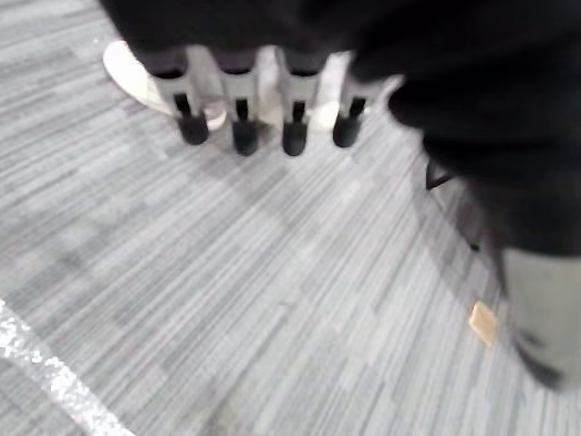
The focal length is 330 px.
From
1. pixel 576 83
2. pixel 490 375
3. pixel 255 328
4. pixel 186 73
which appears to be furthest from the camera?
pixel 490 375

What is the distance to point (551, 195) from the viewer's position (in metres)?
0.09

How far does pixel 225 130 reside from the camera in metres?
0.59

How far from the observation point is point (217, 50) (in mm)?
72

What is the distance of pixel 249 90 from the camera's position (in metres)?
0.17

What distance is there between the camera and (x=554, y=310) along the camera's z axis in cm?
13.0

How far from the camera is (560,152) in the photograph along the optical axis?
0.06 meters

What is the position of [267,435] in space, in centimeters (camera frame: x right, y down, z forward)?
(-2.9, 27.6, 41.6)

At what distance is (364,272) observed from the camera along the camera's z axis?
62.1cm

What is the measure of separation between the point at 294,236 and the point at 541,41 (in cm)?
53.1

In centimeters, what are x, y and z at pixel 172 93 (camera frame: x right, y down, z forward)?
(-4.0, -4.2, 11.2)

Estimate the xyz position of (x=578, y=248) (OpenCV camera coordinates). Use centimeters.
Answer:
(8.7, 0.9, 10.3)

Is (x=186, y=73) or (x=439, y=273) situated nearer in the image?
(x=186, y=73)

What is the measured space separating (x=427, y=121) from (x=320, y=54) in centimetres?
2.4

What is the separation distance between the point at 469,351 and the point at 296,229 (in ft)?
1.48

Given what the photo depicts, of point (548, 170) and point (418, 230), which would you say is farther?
point (418, 230)

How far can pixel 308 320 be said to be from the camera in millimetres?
515

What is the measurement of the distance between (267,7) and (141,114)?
518 millimetres

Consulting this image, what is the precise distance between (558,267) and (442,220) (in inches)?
29.53

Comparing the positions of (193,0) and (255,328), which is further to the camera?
(255,328)

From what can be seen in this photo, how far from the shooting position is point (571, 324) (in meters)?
0.13

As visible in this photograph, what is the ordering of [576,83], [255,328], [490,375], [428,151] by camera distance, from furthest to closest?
[490,375] → [255,328] → [428,151] → [576,83]

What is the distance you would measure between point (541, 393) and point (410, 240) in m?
0.46
